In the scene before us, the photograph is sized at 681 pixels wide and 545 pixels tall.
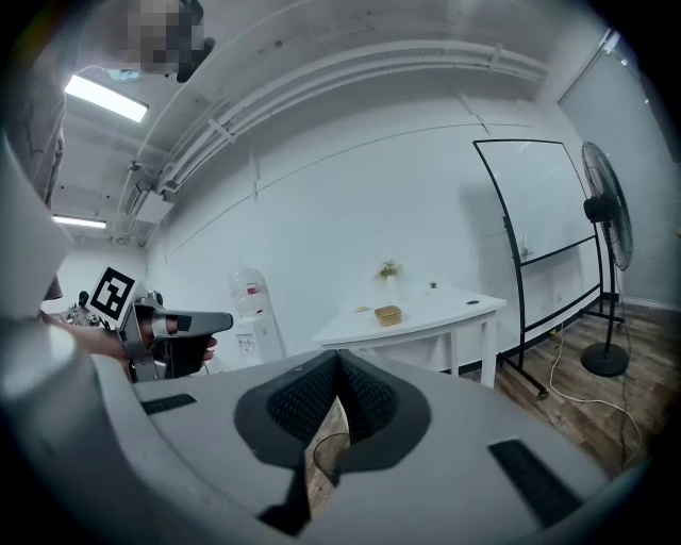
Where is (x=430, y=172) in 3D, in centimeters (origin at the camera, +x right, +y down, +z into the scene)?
(80.8, -81.9, 114.8)

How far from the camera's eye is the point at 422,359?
3.838 feet

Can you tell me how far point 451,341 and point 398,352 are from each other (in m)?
0.459

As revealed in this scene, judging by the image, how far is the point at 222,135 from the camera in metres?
1.275

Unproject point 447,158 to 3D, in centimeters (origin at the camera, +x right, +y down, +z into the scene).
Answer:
(99.2, -98.4, 110.0)

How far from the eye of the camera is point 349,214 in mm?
1337

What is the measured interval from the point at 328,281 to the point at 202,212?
7.433 feet

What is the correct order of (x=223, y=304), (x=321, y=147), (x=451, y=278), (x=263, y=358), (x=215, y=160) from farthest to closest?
(x=215, y=160), (x=223, y=304), (x=321, y=147), (x=263, y=358), (x=451, y=278)

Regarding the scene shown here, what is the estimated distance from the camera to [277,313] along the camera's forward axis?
59.86 inches

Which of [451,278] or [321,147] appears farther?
[321,147]

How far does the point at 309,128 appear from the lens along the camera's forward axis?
1.491 metres

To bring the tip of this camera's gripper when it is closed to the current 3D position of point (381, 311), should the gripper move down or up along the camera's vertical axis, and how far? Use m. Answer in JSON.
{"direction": "down", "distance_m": 0.173}

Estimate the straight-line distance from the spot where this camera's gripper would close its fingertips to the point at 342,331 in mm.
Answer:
755

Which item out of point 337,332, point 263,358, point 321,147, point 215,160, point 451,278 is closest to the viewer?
point 337,332

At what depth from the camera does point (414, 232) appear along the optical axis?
3.898ft

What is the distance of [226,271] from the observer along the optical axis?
174.6cm

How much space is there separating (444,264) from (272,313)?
161.2 centimetres

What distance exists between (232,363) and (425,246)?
2.573 meters

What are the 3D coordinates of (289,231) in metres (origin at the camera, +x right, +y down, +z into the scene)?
(-0.445, -0.355, 1.496)

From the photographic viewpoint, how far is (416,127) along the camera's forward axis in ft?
3.836

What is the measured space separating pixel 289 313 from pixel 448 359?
1496 millimetres

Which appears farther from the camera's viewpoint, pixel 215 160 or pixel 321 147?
pixel 215 160

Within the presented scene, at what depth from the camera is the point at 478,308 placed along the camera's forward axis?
0.561m

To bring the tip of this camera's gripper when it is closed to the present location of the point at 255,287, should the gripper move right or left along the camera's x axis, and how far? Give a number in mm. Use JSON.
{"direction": "left", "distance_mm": 768}

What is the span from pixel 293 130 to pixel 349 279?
6.157 feet

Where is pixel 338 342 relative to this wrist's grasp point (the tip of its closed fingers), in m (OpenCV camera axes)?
(0.020, 0.297, 0.616)

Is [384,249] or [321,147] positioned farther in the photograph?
[321,147]
